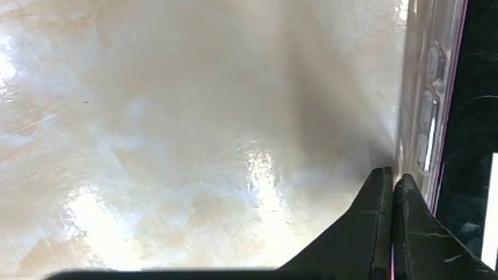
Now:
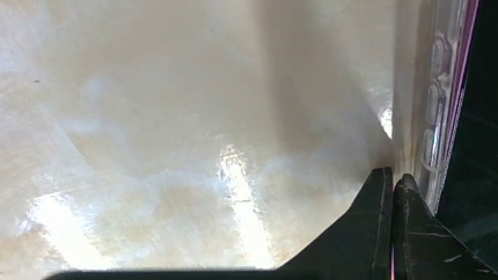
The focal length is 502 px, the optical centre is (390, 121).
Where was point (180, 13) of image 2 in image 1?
[215, 39]
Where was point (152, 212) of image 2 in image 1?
[186, 220]
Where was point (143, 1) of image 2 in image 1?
[181, 30]
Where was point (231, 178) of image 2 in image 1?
[259, 190]
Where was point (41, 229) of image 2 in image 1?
[86, 235]
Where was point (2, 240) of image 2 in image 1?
[52, 244]
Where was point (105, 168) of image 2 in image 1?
[145, 180]
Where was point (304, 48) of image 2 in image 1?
[328, 69]
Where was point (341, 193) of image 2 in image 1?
hidden
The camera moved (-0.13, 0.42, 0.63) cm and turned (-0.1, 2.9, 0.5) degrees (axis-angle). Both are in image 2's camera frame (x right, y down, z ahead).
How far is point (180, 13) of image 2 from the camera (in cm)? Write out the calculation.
Match in image 1: (215, 39)
Lens distortion: small
With the camera's turn undone = (215, 39) rotated by (0.1, -2.9, -0.5) degrees = (185, 38)
Shift in y = 38 - 13 = 25 px
Pixels from centre = 38 - 121 = -83 px
Depth = (focal length * move down - pixels from centre * move ahead) / shift = (502 * 0.42 - (-83) * 0.63) / 25 = (210.84 - (-52.29)) / 25 = 263.13 / 25 = 10.5 cm
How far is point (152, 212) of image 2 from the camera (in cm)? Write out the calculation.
Match in image 1: (186, 220)
Lens distortion: small
With the camera's turn undone = (186, 220) rotated by (0.1, -2.9, -0.5) degrees = (157, 223)
Shift in y = 223 - 212 = 11 px
Pixels from centre = 223 - 121 = 102 px
Depth = (focal length * move down - pixels from centre * move ahead) / shift = (502 * 0.42 - 102 * 0.63) / 11 = (210.84 - 64.26) / 11 = 146.58 / 11 = 13.3 cm
